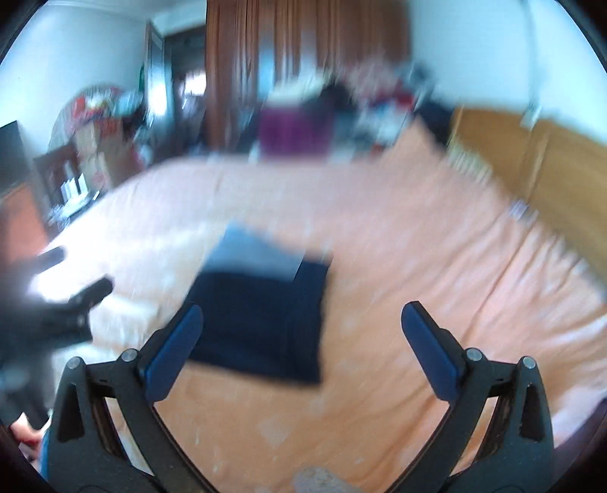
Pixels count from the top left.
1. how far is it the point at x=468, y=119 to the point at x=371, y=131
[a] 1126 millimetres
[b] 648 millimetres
[b] 648 millimetres
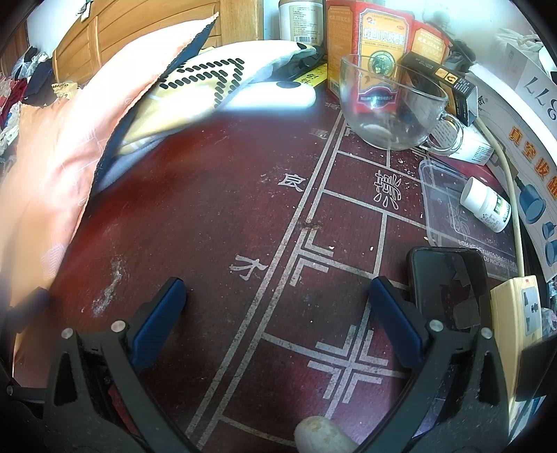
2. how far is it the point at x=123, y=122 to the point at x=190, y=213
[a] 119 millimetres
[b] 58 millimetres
[a] 119 millimetres
